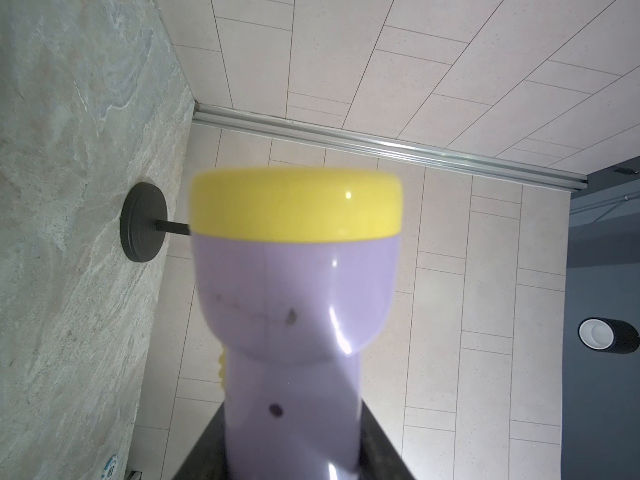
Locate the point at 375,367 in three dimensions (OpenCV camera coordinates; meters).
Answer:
(0.118, 0.266, 0.600)

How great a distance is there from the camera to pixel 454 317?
0.654 metres

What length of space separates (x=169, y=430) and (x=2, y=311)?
1.472 ft

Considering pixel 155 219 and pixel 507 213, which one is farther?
pixel 507 213

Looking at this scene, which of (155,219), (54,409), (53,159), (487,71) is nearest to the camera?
(53,159)

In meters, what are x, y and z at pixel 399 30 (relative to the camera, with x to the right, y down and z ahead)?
(0.111, -0.281, 0.412)

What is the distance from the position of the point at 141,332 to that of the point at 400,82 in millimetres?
602

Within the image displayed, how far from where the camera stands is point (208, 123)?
0.601 metres

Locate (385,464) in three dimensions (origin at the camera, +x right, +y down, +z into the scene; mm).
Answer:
(16, 52, 66)

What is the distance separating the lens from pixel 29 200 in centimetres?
20.2

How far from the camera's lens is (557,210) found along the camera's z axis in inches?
29.29

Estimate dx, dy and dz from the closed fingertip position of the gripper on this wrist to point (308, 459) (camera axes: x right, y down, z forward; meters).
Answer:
(0.007, -0.004, -0.029)

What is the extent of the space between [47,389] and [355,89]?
0.596 metres

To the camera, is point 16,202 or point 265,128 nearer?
point 16,202

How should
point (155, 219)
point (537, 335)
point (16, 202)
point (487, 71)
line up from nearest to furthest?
point (16, 202), point (155, 219), point (487, 71), point (537, 335)

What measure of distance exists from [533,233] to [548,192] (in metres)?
0.110

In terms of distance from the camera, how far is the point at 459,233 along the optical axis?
26.99 inches

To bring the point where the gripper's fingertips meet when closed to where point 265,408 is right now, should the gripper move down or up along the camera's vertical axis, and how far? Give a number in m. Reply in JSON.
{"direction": "up", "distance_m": 0.017}

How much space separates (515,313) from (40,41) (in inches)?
35.40

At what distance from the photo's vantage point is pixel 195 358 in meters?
0.532

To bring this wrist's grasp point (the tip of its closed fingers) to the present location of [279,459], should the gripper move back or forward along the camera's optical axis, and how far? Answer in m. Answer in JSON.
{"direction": "back", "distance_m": 0.030}

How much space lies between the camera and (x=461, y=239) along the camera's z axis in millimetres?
685

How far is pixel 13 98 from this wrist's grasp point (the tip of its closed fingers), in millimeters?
285

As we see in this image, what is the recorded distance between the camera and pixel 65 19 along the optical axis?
222mm

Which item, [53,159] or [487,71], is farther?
[487,71]

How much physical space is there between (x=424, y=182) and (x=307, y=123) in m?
0.310

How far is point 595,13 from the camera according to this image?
0.383m
